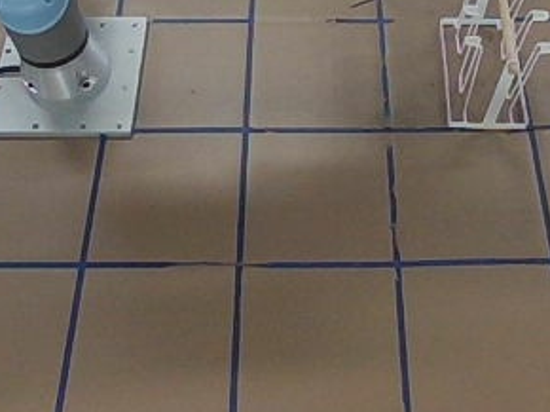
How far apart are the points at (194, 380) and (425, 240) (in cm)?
40.3
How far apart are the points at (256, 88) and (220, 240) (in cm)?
29.3
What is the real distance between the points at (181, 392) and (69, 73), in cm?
54.6
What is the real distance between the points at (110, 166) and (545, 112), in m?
0.738
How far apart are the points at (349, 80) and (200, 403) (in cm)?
59.2
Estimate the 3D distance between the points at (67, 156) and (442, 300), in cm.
65.1
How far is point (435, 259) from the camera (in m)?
1.064
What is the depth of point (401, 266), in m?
1.059
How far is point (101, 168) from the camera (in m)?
1.149
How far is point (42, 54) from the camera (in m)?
1.089
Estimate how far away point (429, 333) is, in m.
1.008
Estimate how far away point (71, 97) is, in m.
1.183
